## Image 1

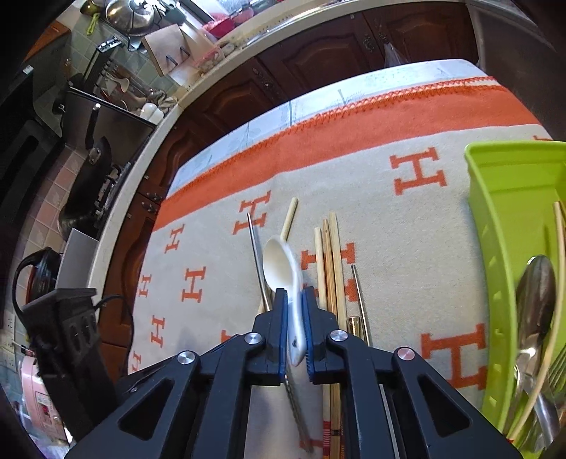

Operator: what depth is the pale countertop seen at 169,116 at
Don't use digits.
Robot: Fifty-nine centimetres.
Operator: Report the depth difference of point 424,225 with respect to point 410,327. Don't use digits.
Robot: Two centimetres.
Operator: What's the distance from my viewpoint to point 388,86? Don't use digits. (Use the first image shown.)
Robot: Twenty-one centimetres.
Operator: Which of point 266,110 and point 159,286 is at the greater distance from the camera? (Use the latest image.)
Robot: Point 266,110.
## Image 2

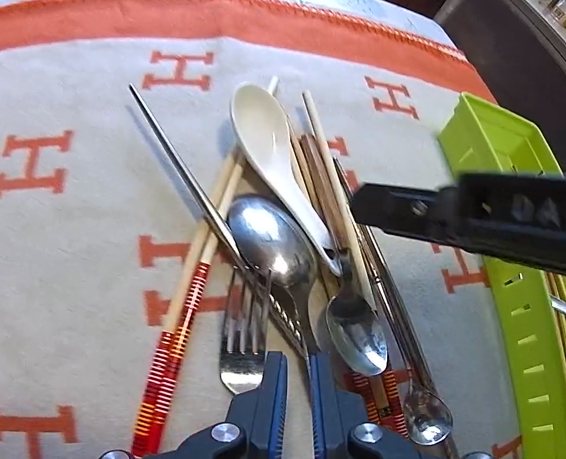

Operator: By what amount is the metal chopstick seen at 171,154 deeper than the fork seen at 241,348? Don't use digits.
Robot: Three centimetres.
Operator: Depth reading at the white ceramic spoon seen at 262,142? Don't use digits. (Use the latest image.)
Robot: Twenty centimetres.
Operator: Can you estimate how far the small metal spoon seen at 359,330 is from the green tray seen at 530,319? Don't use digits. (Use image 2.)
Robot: Thirteen centimetres.
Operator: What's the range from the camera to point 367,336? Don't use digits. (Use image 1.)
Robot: Thirteen centimetres.
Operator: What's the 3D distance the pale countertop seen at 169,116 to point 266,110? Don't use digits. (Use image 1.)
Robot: Thirty-six centimetres.
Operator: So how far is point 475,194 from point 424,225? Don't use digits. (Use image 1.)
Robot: Five centimetres.
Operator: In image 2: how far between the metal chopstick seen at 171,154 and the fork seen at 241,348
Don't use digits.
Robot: Eleven centimetres.
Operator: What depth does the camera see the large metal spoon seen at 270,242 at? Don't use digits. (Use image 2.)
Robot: Eighteen centimetres.
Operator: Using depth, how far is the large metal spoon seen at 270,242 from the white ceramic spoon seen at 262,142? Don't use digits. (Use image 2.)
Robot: Six centimetres.
